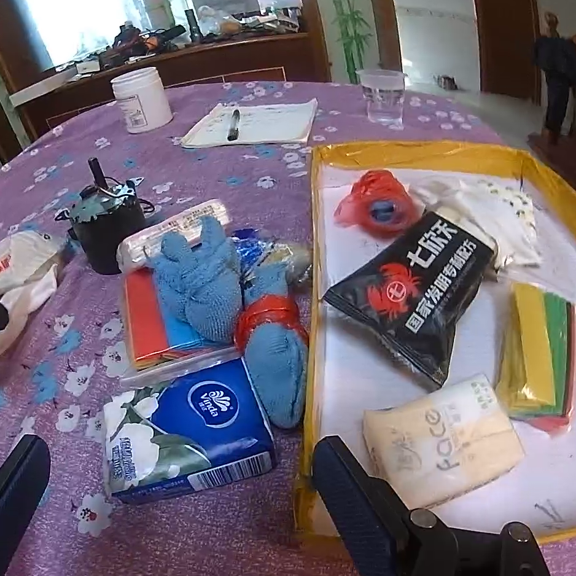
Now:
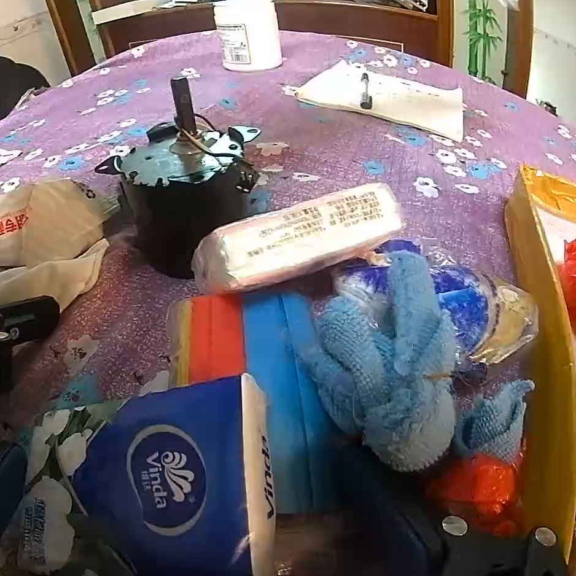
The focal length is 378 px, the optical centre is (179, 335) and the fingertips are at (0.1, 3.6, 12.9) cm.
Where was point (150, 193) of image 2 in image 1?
[88, 225]
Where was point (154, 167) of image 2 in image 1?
[88, 211]
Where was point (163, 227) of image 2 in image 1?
[98, 245]
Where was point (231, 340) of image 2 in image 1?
[147, 293]
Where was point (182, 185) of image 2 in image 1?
[104, 216]
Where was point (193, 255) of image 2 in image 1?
[118, 256]
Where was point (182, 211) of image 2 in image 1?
[108, 233]
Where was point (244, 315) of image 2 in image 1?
[152, 278]
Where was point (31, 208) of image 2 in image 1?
[11, 252]
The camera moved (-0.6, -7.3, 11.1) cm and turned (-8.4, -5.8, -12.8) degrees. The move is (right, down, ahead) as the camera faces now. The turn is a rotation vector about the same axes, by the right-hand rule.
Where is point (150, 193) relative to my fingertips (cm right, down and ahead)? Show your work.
Same point in image 1: (88, 225)
Lens distortion: too large to triangulate
Depth by eye ~ 14.9 cm
Right of the camera ~ -1.2 cm
Down from the camera ~ -5.9 cm
From the fingertips = (right, down, depth) - fingertips = (-1.2, -5.9, 14.9) - (0.1, 3.6, 12.9) = (-1.3, -9.5, 2.0) cm
Between the fingers? no
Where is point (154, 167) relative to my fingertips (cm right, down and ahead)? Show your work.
Same point in image 1: (88, 211)
Lens distortion: too large to triangulate
Depth by eye ~ 15.2 cm
Right of the camera ~ -1.1 cm
Down from the camera ~ -7.2 cm
From the fingertips = (right, down, depth) - fingertips = (-1.1, -7.2, 15.2) - (0.1, 3.6, 12.9) = (-1.2, -10.8, 2.3) cm
Between the fingers? no
